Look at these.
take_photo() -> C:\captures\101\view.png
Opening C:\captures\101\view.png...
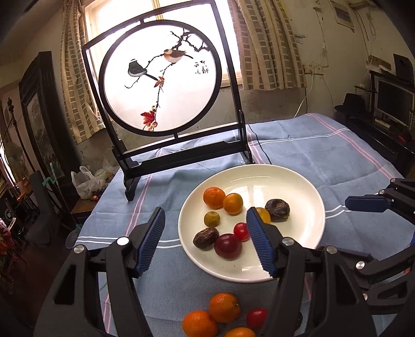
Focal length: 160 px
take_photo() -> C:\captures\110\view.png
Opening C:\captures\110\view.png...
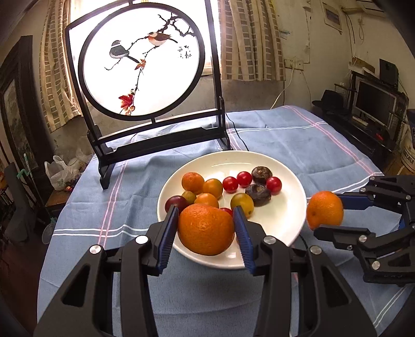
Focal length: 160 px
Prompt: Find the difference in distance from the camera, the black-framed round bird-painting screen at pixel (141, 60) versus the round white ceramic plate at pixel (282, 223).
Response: 4.5 cm

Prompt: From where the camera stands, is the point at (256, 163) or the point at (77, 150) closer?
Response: the point at (256, 163)

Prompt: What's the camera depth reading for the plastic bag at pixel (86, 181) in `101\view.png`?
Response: 91.7 cm

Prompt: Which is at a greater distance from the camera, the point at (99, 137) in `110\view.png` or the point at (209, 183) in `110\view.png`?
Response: the point at (99, 137) in `110\view.png`

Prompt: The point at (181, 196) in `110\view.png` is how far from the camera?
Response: 25.7 cm

